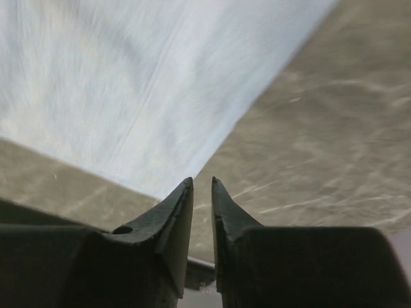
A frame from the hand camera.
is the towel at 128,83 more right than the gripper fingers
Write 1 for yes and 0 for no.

0

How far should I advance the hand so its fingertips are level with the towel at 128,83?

94 millimeters.

